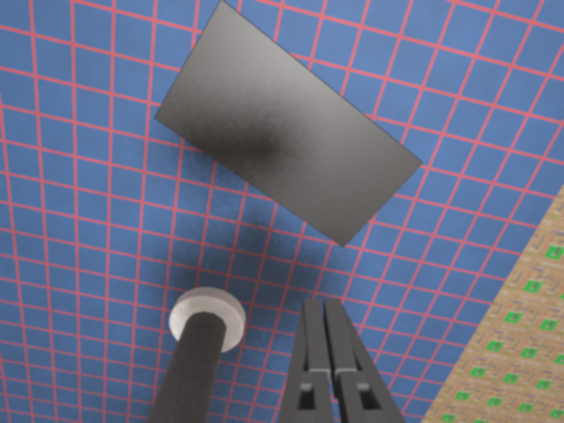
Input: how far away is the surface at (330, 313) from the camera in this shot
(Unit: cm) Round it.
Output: 9 centimetres
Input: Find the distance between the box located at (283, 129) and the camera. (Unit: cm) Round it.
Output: 28 centimetres
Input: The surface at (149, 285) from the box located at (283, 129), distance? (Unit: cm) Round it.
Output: 26 centimetres
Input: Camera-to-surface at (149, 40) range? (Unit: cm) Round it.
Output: 31 centimetres
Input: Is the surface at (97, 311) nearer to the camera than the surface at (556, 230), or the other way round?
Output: the surface at (97, 311)
